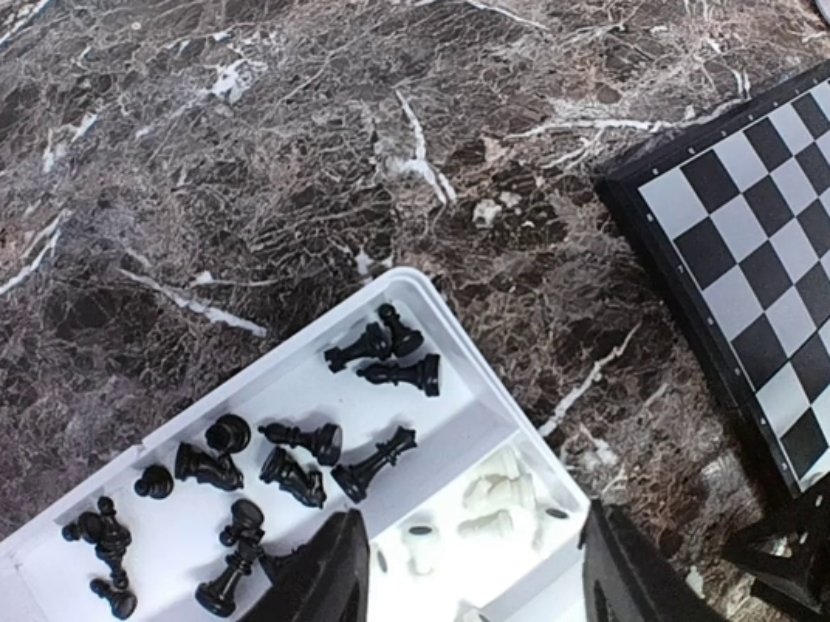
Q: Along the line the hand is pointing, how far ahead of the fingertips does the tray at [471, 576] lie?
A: About 2.8 in.
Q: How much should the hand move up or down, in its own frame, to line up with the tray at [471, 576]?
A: 5.3 in down.
